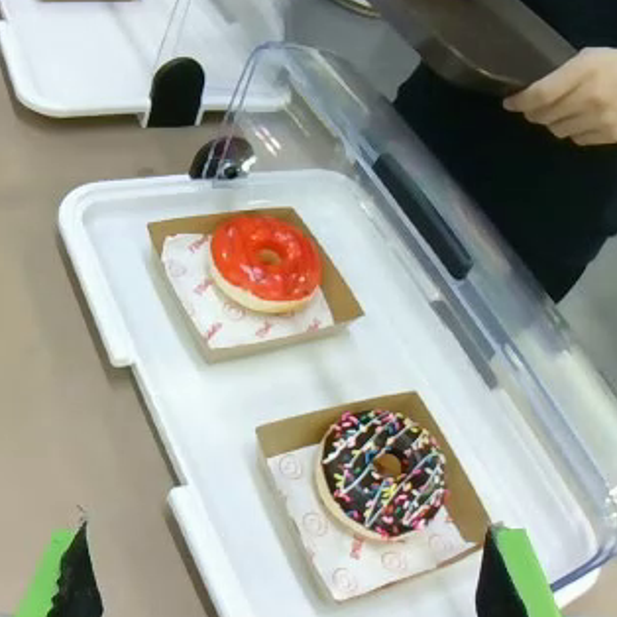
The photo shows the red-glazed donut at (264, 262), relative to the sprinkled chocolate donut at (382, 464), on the left.
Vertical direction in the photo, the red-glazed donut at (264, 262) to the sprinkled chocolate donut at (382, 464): down.
